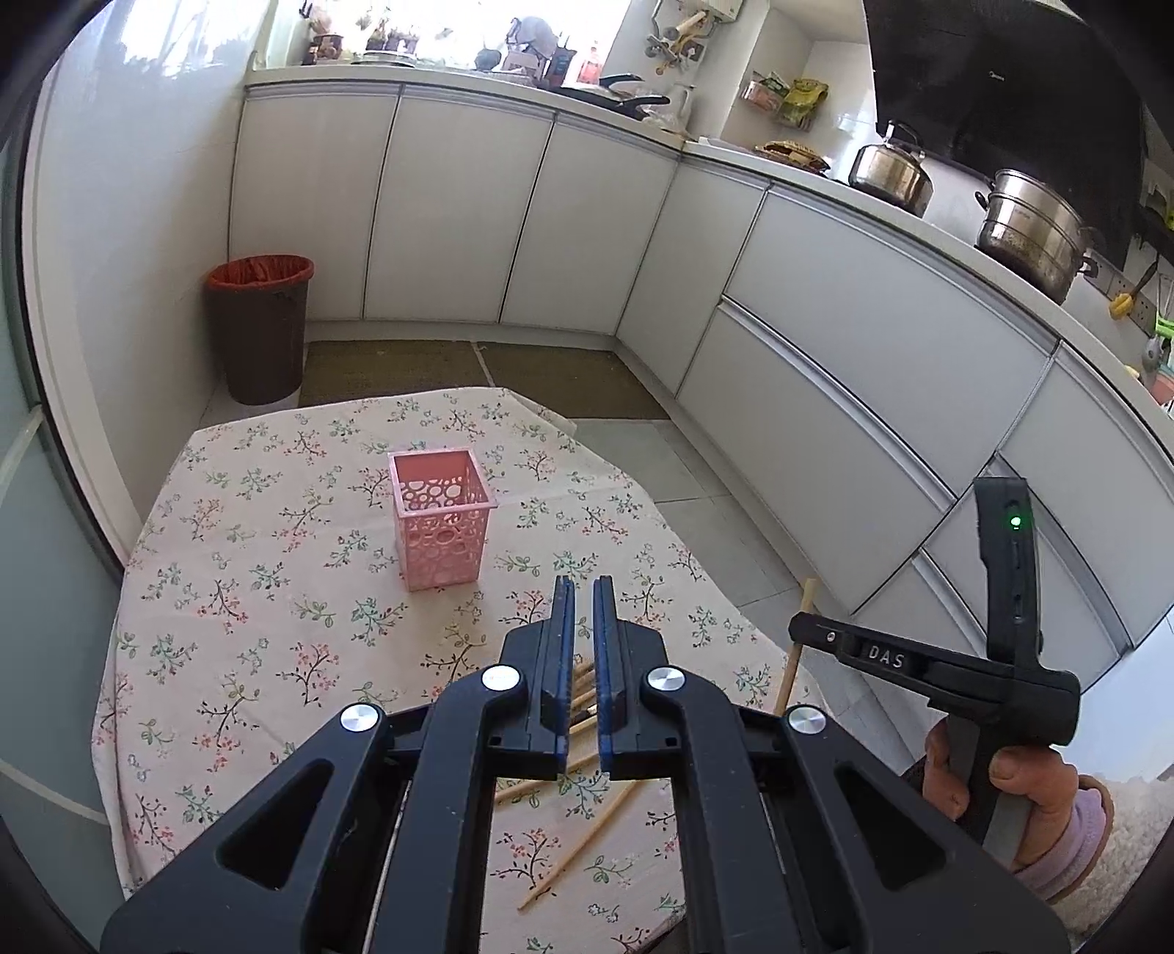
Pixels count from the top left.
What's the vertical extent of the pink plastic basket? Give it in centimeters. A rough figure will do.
10 centimetres
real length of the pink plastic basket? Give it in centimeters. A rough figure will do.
12 centimetres
